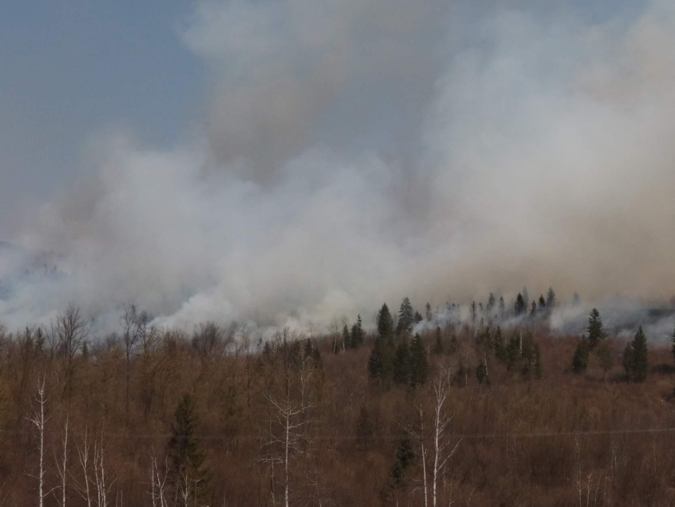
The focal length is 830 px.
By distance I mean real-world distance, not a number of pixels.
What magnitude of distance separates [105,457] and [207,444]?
11.2 meters

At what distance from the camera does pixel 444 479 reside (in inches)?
2913

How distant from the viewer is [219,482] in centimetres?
7174

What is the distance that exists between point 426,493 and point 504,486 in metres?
21.7

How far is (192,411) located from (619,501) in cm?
3944

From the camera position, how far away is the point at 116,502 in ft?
204

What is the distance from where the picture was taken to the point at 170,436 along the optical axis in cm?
7393

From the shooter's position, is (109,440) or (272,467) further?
(109,440)

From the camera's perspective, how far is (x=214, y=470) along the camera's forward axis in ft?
236

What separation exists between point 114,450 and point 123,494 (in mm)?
8612

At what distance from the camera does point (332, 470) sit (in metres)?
74.3

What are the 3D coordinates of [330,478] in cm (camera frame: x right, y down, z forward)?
(-56, 1922, 7054)

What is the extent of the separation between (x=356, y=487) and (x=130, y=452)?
21351mm

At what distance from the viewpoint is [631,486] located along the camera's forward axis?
250 ft

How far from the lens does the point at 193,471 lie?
60.9 metres

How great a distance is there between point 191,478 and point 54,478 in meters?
13.5

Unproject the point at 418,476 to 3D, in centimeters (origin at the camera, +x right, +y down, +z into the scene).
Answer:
(699, 1908, 7030)

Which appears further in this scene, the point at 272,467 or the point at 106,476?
the point at 106,476

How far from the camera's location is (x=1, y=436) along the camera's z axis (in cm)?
7591

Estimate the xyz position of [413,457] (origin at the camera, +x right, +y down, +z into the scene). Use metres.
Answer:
(6.54, 17.45, 70.36)
